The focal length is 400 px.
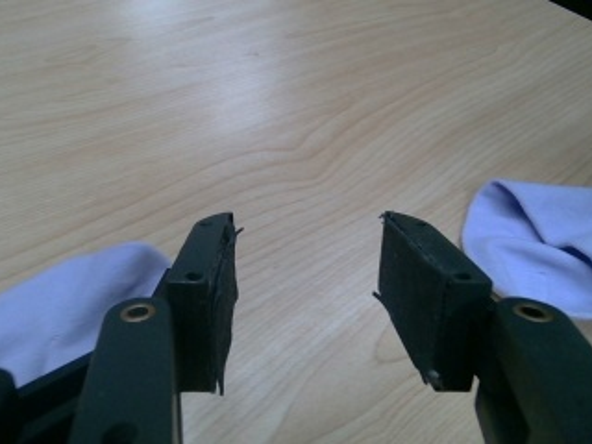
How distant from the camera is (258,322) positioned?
0.172m

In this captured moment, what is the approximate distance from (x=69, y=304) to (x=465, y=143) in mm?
239

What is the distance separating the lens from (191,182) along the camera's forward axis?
214 millimetres

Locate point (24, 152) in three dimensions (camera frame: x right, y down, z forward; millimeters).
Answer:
(-151, -39, 212)

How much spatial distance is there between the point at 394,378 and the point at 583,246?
0.376ft

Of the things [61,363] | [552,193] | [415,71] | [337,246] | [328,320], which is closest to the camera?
[61,363]

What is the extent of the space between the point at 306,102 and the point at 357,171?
67mm

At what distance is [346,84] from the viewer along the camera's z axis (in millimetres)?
286

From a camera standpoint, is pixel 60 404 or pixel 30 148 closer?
pixel 60 404

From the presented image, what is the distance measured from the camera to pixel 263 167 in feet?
0.745

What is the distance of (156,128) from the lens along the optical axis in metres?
0.236

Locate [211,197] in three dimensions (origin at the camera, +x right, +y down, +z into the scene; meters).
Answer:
(-0.045, -0.013, 0.210)

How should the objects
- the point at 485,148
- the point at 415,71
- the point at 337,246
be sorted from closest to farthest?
the point at 337,246 < the point at 485,148 < the point at 415,71

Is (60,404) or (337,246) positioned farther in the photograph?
(337,246)

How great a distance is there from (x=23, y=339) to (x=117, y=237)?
0.060 metres

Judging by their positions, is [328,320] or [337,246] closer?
[328,320]

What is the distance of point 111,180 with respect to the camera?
20.8 centimetres

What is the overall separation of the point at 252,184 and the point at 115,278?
0.290ft

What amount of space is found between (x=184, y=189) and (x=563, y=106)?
273mm

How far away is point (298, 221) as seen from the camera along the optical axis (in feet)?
0.680

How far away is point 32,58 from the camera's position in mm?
263

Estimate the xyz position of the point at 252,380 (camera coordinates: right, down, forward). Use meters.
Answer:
(-0.017, 0.062, 0.157)

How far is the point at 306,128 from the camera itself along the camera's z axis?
0.826 ft
